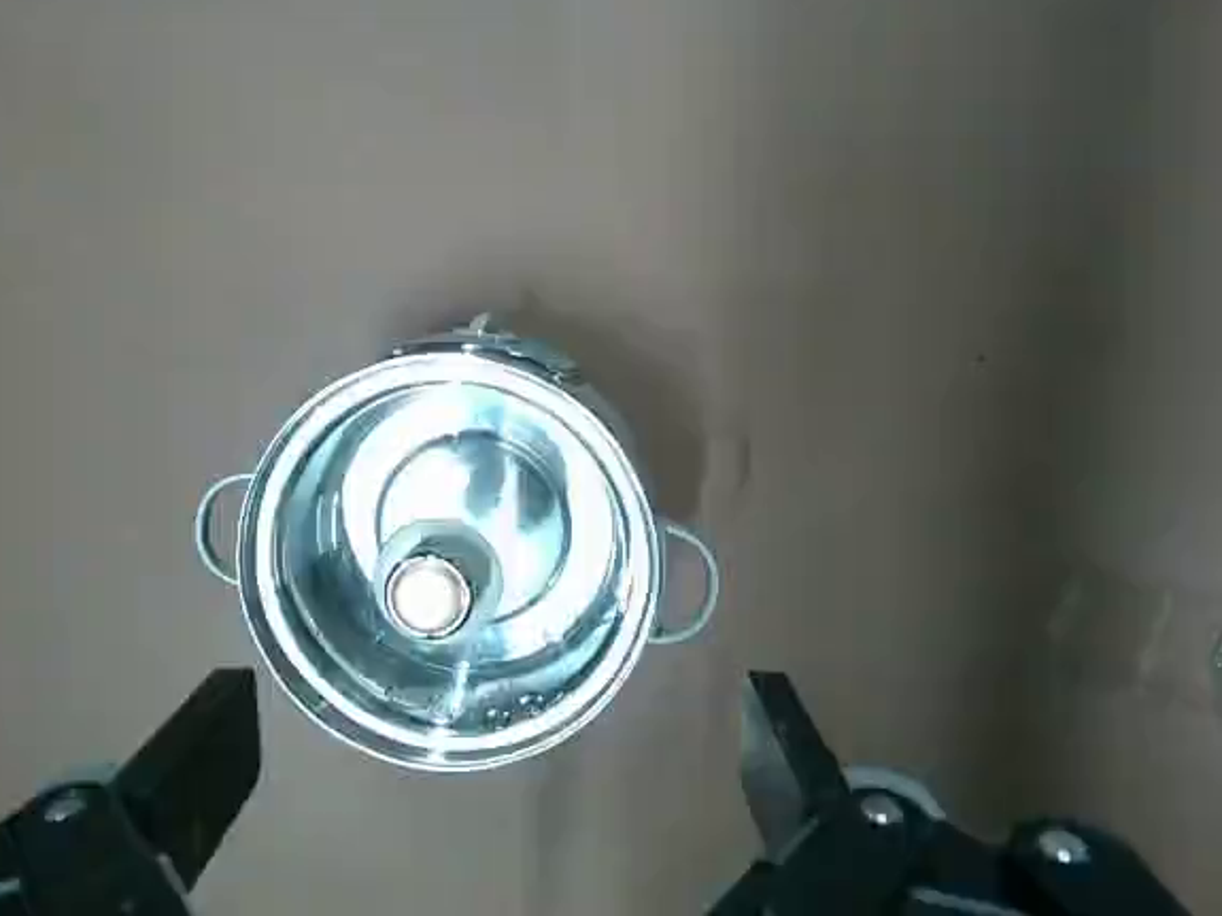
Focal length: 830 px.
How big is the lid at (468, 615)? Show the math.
True size ≈ 23.9 cm
Edges: (375, 365), (521, 755)
Size in pixels = sqrt((521 - 375)^2 + (755 - 365)^2) = 416 px
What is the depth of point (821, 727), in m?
0.602
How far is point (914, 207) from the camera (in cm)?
57.1
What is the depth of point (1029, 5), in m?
0.556
